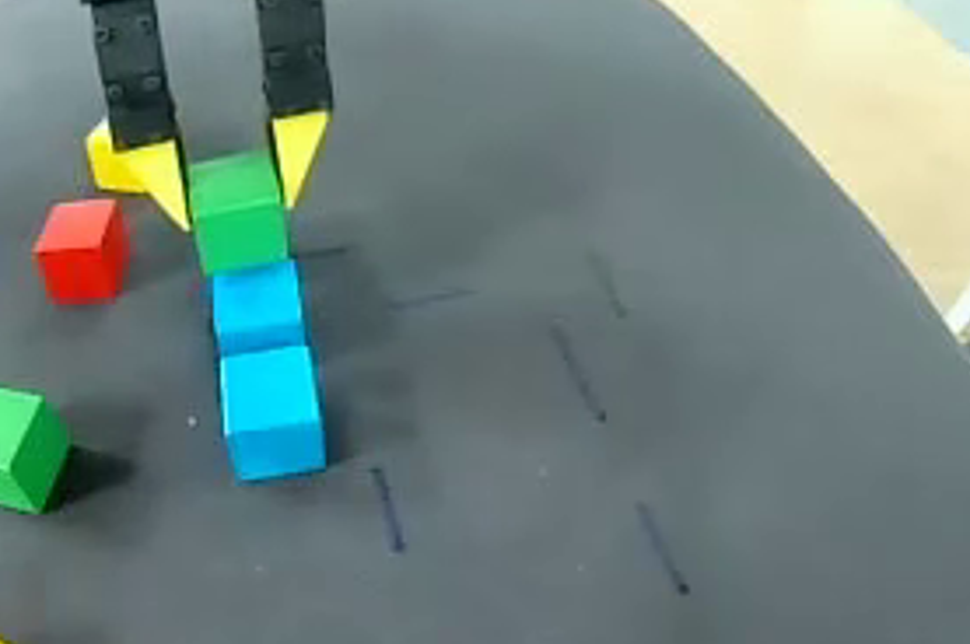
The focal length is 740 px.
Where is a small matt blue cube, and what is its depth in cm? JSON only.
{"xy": [274, 421], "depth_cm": 21.6}
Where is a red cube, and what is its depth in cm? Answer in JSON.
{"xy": [85, 246], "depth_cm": 24.7}
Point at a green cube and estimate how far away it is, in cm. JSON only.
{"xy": [8, 439], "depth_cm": 19.8}
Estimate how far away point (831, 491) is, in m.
0.264
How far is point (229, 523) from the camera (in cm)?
22.6
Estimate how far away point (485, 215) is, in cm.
32.5
